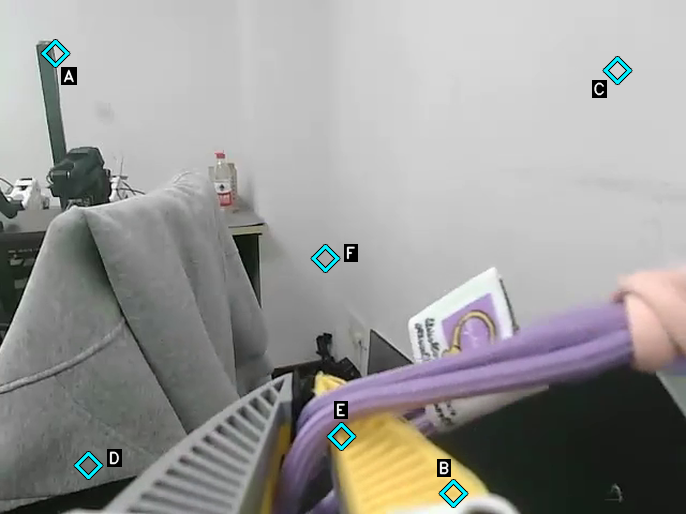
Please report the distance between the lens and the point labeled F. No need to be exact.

67 in.

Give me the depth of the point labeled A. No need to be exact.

58 in.

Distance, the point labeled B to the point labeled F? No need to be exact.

63 in.

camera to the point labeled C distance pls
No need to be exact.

28 in.

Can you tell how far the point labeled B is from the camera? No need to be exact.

3 in.

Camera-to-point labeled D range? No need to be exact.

17 in.

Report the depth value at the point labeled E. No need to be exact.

4 in.

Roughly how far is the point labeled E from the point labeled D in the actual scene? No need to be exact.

17 in.

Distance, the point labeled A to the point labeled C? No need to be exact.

59 in.

